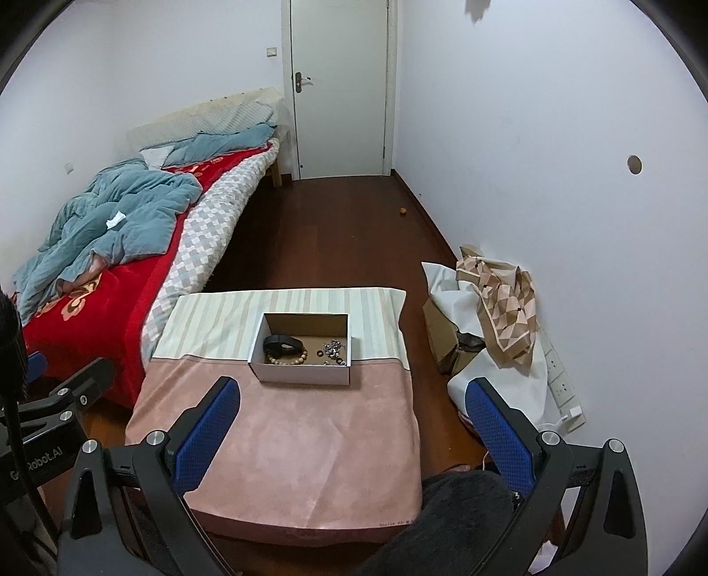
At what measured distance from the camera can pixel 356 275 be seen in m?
1.41

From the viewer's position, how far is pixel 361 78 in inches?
68.05

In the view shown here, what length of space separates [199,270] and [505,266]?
1061 millimetres

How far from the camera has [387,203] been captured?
200.8 cm

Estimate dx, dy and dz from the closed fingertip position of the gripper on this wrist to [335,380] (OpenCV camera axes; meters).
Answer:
(-0.031, 0.109, 0.358)

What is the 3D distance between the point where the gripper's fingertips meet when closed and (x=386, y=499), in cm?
36.1

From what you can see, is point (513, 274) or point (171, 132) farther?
point (171, 132)

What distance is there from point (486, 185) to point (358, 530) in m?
1.21

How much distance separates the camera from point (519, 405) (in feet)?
2.25

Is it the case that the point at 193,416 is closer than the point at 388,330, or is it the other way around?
the point at 193,416

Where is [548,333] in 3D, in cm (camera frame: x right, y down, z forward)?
(63.7, 10.4, 71.3)

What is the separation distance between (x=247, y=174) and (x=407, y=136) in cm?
129.4

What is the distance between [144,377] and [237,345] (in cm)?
29.2

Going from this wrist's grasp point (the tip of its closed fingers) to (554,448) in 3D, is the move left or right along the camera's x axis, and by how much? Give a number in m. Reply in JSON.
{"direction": "right", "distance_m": 0.062}

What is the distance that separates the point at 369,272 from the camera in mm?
1432

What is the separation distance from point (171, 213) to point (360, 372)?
0.88m

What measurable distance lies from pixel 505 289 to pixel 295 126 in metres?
2.15

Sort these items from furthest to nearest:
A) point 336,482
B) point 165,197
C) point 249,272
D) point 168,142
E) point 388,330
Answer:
point 168,142 > point 249,272 > point 165,197 > point 388,330 > point 336,482

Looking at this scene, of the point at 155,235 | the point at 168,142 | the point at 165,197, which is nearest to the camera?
the point at 155,235

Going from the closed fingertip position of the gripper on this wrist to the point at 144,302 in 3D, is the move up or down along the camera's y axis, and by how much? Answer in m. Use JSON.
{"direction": "up", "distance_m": 0.032}

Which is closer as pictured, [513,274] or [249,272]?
[513,274]

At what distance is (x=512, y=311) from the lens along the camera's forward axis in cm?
77.3

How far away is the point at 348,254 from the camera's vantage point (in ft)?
5.06

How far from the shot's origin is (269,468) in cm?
38.4

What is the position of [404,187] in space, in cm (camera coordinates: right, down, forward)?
(44.3, -95.8, 213.2)

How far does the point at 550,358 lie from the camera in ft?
2.29

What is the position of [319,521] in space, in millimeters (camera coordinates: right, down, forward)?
(-51, 344, 323)
